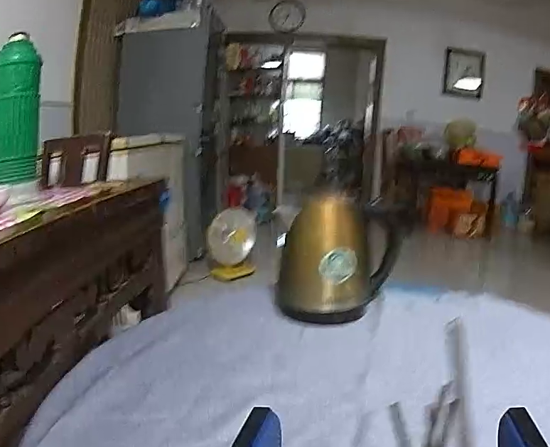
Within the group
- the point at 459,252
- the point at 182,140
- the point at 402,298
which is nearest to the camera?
the point at 402,298

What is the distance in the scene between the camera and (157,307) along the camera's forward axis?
994 mm

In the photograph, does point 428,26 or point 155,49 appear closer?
point 155,49

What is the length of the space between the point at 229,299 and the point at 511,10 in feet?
17.057

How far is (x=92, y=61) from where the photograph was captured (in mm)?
2562

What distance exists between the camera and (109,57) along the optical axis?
2804mm

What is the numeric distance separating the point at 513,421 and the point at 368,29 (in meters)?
5.000

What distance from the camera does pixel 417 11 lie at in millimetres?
4362

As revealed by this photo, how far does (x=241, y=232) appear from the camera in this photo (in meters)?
2.770

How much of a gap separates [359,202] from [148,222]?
1.541ft

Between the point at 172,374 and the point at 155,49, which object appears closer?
the point at 172,374

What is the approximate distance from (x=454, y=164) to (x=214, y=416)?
4.056 meters

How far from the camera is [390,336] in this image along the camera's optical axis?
0.626 m

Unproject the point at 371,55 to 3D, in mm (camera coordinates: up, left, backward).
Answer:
(1935, -985, -4610)

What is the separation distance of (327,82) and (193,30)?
235.9cm

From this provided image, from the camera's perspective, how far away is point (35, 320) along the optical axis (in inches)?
19.21

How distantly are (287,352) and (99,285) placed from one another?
13.55 inches

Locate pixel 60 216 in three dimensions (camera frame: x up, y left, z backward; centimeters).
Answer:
(2.2, 30.3, -55.9)

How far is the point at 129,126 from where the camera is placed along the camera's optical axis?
300.7 centimetres

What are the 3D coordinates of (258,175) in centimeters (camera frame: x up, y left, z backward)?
(53.1, 19.4, -480.0)

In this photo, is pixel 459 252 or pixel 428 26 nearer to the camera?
pixel 459 252

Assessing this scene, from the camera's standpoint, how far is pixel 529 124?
448.4cm

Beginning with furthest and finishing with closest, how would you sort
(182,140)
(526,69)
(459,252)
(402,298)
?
(526,69)
(459,252)
(182,140)
(402,298)
